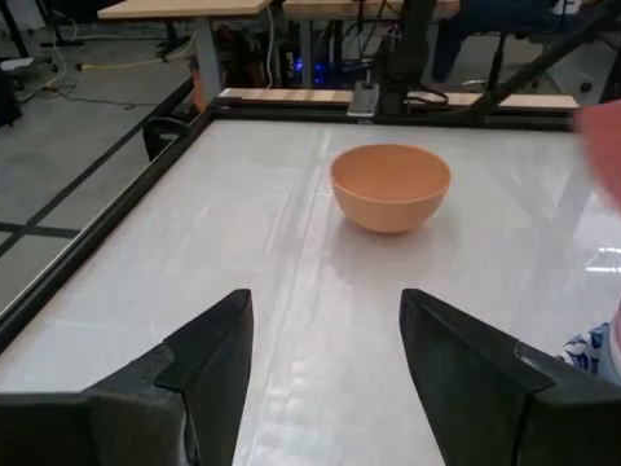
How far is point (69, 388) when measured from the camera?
38.2cm

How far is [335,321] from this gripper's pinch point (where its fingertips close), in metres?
0.33

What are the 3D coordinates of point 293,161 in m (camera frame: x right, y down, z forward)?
(-0.030, -0.119, 0.699)

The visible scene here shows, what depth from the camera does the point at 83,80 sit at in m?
3.58

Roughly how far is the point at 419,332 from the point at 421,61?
2.398ft

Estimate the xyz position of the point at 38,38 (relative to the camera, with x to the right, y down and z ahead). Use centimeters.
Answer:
(-245.5, -175.5, 361.8)

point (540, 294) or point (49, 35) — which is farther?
point (49, 35)

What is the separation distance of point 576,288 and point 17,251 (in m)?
2.04

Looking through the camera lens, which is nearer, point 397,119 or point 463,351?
point 463,351

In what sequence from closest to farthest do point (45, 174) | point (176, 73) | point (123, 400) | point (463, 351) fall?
1. point (123, 400)
2. point (463, 351)
3. point (45, 174)
4. point (176, 73)

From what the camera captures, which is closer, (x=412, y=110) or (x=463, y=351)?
(x=463, y=351)

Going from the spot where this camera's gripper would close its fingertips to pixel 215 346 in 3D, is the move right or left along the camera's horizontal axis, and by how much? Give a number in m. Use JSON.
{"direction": "left", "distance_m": 0.021}

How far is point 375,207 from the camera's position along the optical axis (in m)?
0.49

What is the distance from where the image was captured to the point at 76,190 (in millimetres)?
2139

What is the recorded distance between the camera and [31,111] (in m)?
3.06

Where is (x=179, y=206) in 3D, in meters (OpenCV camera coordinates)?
(-0.196, -0.039, 0.612)

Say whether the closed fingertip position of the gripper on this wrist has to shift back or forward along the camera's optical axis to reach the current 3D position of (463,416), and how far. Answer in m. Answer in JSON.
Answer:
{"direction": "back", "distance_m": 0.034}

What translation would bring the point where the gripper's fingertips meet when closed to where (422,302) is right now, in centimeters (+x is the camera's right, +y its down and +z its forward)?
(2.1, -0.4, -1.3)

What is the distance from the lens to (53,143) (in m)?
2.62

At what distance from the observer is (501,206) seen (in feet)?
1.89

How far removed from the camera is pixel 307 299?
460 mm

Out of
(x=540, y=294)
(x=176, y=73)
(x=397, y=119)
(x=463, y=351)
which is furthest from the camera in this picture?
(x=176, y=73)

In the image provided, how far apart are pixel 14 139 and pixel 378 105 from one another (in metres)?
2.89

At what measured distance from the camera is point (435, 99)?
827mm

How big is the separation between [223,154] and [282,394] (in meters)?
0.48

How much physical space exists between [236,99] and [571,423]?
0.91 metres

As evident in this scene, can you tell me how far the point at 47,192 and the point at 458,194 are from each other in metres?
2.24
